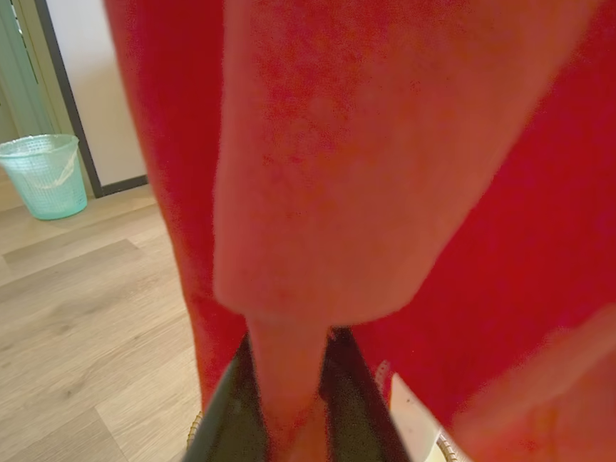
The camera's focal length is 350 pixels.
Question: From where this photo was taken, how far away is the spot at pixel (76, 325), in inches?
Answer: 29.8 in

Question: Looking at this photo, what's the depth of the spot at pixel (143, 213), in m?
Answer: 1.231 m

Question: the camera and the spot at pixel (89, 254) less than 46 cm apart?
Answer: no

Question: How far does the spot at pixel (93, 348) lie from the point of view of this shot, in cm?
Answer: 70.4 cm

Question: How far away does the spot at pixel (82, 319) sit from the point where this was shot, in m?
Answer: 0.773 m

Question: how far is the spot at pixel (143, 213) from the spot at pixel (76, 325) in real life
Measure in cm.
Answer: 55.0 cm

